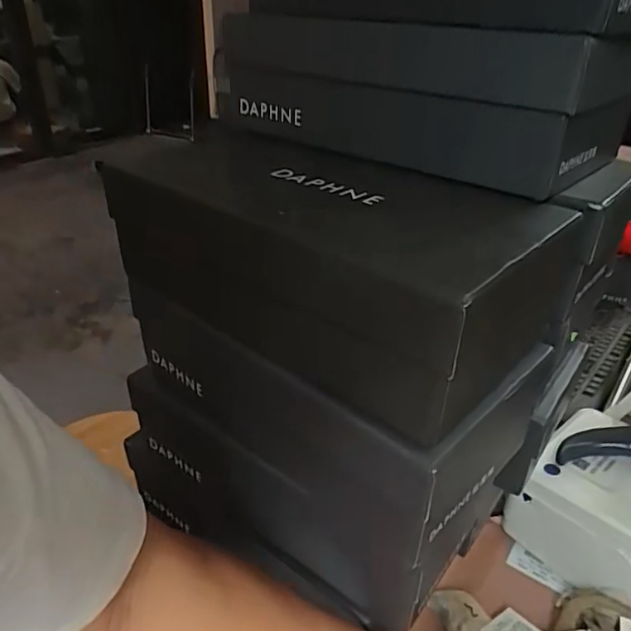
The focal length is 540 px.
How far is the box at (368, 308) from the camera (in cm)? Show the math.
Opposite edges: (103, 190), (569, 297)
True span ≈ 33.7 cm
Span in pixels = √((569 − 103)² + (297 − 190)²) = 478 px
Distance from the camera = focal length × true span ÷ span in pixels = 540 × 33.7 ÷ 478 = 38.1 cm
